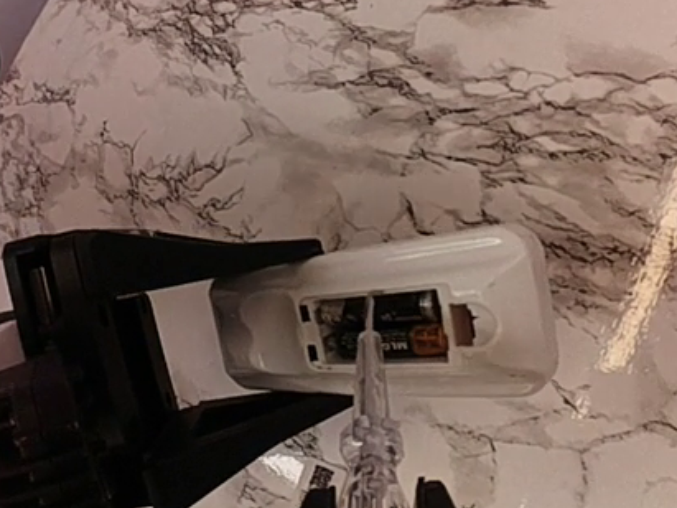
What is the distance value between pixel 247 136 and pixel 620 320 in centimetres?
23.9

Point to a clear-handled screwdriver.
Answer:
[371, 449]

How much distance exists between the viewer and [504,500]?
229 millimetres

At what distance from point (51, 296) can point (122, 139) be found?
0.270 metres

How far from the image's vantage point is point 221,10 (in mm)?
392

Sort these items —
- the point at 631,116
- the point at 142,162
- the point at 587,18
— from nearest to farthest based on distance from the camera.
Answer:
the point at 631,116 < the point at 587,18 < the point at 142,162

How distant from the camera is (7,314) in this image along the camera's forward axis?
0.614 feet

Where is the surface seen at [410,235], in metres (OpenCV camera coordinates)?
(0.036, -0.009, 0.281)

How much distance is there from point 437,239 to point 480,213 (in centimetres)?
11.7

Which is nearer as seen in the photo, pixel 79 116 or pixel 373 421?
pixel 373 421

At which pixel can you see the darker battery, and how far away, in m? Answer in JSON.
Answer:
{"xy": [341, 319], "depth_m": 0.180}

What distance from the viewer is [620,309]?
22.7cm

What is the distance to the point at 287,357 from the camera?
19.3 cm

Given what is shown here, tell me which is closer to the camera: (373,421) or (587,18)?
(373,421)

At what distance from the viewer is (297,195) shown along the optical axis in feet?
1.042

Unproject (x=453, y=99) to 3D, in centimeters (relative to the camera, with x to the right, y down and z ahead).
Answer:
(6.1, -8.1, 28.7)

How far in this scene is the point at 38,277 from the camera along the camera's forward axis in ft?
0.541

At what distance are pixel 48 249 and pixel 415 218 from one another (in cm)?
17.6

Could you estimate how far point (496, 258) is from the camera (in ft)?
0.477
